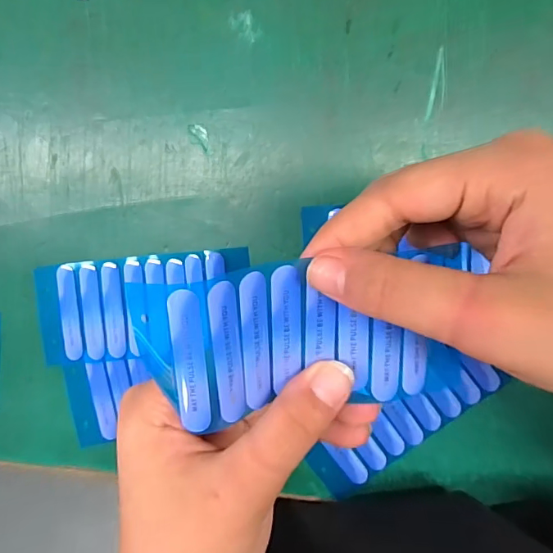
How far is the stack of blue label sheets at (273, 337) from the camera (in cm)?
15.7
